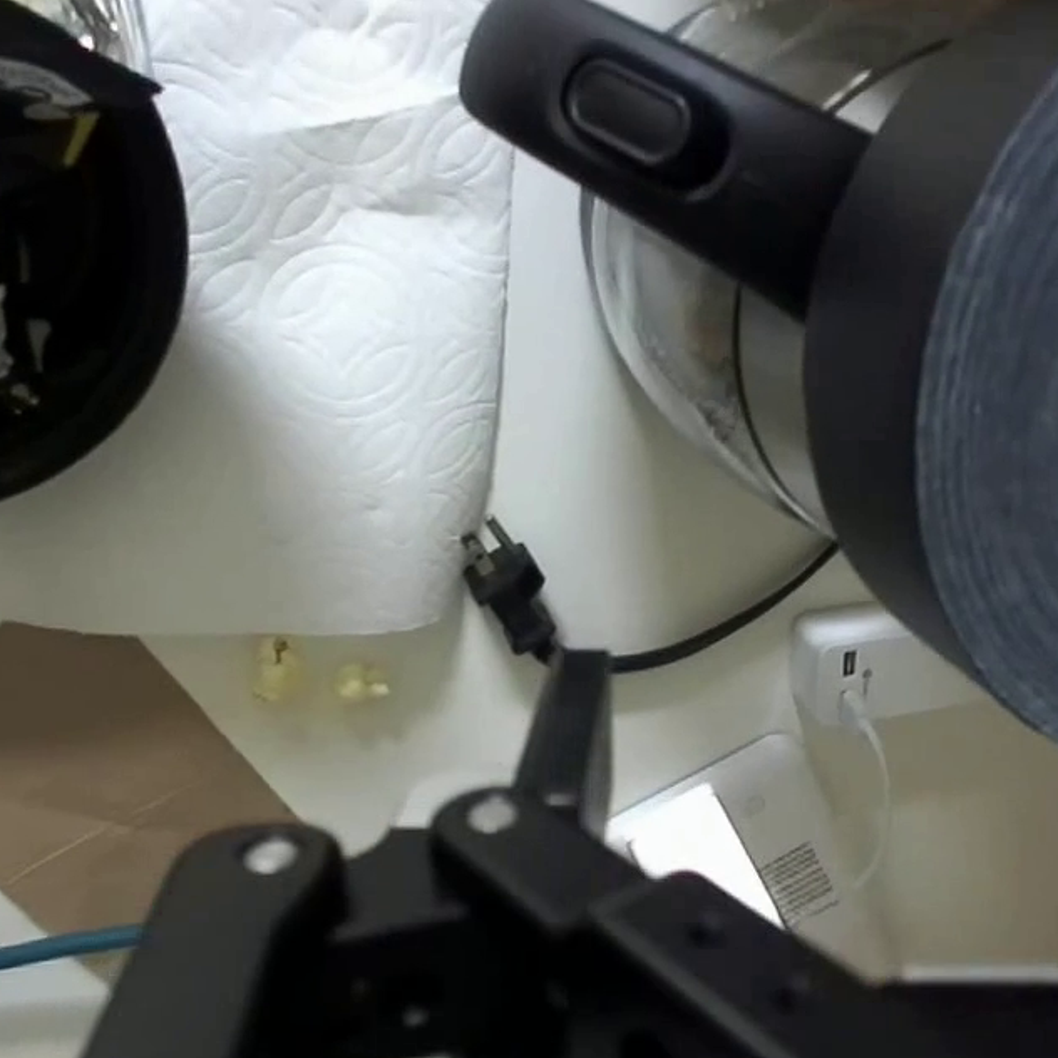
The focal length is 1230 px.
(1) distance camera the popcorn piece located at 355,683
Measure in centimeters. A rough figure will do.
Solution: around 49 centimetres
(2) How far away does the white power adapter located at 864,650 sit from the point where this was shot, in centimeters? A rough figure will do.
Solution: around 53 centimetres
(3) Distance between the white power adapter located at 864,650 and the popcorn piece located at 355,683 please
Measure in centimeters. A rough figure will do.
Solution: around 21 centimetres
